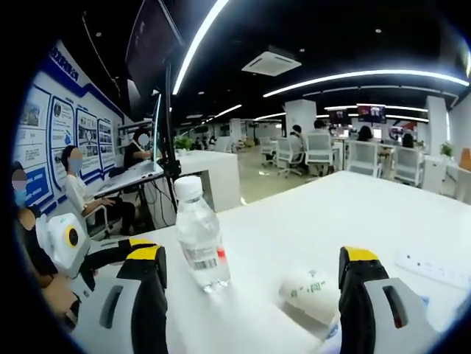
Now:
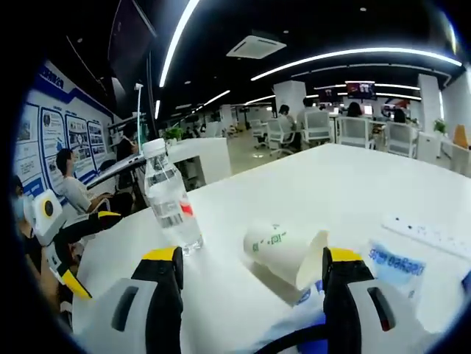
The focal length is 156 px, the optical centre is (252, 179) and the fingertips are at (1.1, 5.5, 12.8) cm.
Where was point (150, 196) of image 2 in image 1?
[184, 240]
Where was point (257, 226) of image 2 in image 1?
[294, 273]
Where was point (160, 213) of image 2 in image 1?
[194, 257]
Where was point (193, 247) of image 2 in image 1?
[220, 285]
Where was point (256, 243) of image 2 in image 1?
[295, 290]
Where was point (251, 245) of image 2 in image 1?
[289, 291]
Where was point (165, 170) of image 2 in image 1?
[203, 216]
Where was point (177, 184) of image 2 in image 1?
[217, 230]
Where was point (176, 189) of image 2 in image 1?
[215, 236]
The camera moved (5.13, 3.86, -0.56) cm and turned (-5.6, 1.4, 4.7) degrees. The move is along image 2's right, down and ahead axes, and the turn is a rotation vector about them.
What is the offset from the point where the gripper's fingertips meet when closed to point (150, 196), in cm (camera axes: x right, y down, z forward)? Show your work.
Same point in image 1: (184, 240)
Lens distortion: too large to triangulate
Depth: about 16.3 cm
Right of the camera: about -12.6 cm
Down from the camera: about 2.1 cm
From the fingertips = (right, down, depth) - fingertips = (-12.6, 2.1, 16.3) - (1.1, 5.5, 12.8) = (-13.7, -3.4, 3.5) cm
If I closed now, would that point be between the fingertips? no
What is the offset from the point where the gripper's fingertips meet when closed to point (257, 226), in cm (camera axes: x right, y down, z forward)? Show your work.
Same point in image 1: (294, 273)
Lens distortion: too large to triangulate
Depth: about 17.9 cm
Right of the camera = (x - centre x) * depth / focal length = (257 - 252) * 17.9 / 156 = 0.6 cm
Down from the camera = (y - centre y) * depth / focal length = (226 - 179) * 17.9 / 156 = 5.4 cm
From the fingertips = (right, down, depth) - fingertips = (0.6, 5.4, 17.9) - (1.1, 5.5, 12.8) = (-0.5, -0.1, 5.1) cm
If I closed now, would that point be between the fingertips? no
